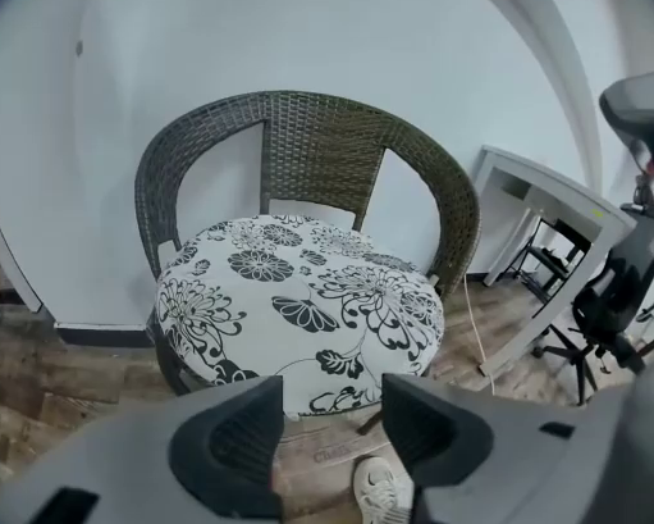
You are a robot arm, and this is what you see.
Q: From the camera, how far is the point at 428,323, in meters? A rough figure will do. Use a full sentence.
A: The point at 428,323 is at a depth of 0.19 m.
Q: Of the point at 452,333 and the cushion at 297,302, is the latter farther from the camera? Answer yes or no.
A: no
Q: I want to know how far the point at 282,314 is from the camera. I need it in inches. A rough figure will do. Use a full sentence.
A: The z-distance from the camera to the point at 282,314 is 6 in.
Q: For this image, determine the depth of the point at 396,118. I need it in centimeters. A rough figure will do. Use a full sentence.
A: From the lens, the point at 396,118 is about 38 cm away.
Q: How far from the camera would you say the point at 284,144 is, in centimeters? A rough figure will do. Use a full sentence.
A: Looking through the camera, the point at 284,144 is about 39 cm away.
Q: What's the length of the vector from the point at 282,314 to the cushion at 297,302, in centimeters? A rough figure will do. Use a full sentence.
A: The actual distance between the point at 282,314 and the cushion at 297,302 is close to 2 cm.
